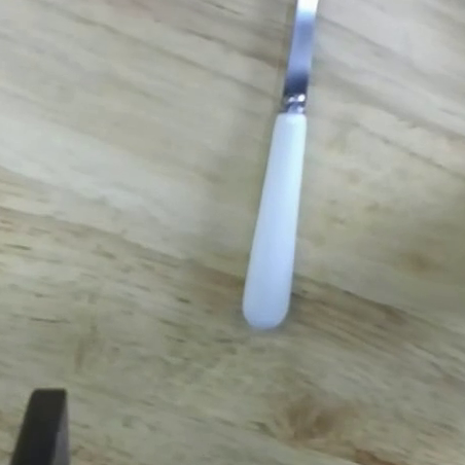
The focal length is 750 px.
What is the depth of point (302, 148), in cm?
20.8
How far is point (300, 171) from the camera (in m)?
0.210
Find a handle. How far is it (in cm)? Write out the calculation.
Position in the image: (269, 282)
Opposite edges: (262, 328), (293, 112)
Size in pixels = √((293 − 262)² + (328 − 112)²) = 218 px
Real size ≈ 6.1 cm
Distance = focal length × real size ÷ size in pixels = 750 × 6.1 ÷ 218 = 21.0 cm
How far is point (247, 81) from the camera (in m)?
0.205
